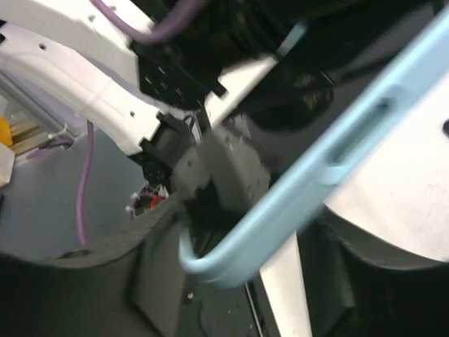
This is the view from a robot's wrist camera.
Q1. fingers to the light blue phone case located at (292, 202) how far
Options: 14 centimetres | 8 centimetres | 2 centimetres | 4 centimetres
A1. 8 centimetres

